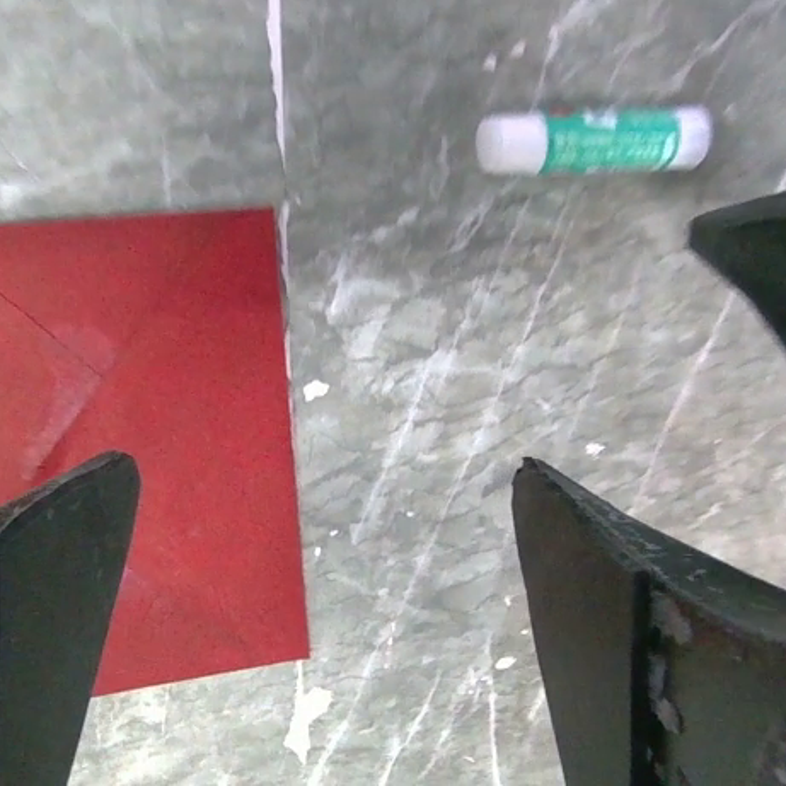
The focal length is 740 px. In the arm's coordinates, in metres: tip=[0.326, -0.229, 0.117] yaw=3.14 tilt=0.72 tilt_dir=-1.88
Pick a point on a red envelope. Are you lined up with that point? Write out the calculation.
Red envelope: pixel (101, 324)
Where the gripper would land if it went straight down: (258, 374)
Offset right in the image ≈ -0.048 m
Offset up in the image ≈ 0.018 m
Image right, in the arm's axes = (cos(yaw), sin(yaw)) = (cos(3.14), sin(3.14)) = (-1.000, 0.002)
Image up, in the arm's axes = (-sin(yaw), cos(yaw)) = (-0.002, -1.000)
Move = offset right × image right + offset up × image up = -0.048 × (-1.000, 0.002) + 0.018 × (-0.002, -1.000) = (0.048, -0.018) m
New position = tip + move = (0.326, -0.229) + (0.048, -0.018) = (0.374, -0.247) m
Length of the move = √(0.048² + (-0.018)²) = 0.051 m
Lined up (within 0.02 m)? 0.051 ≥ 0.02, so no
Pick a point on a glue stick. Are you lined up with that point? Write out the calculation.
Glue stick: pixel (582, 142)
Where the gripper would land if it went straight down: (258, 374)
Offset right in the image ≈ 0.101 m
Offset up in the image ≈ 0.075 m
Image right, in the arm's axes = (cos(yaw), sin(yaw)) = (cos(3.14), sin(3.14)) = (-1.000, 0.002)
Image up, in the arm's axes = (-sin(yaw), cos(yaw)) = (-0.002, -1.000)
Move = offset right × image right + offset up × image up = 0.101 × (-1.000, 0.002) + 0.075 × (-0.002, -1.000) = (-0.101, -0.075) m
New position = tip + move = (0.326, -0.229) + (-0.101, -0.075) = (0.225, -0.304) m
Length of the move = √((-0.101)² + (-0.075)²) = 0.126 m
Lined up (within 0.02 m)? 0.126 ≥ 0.02, so no
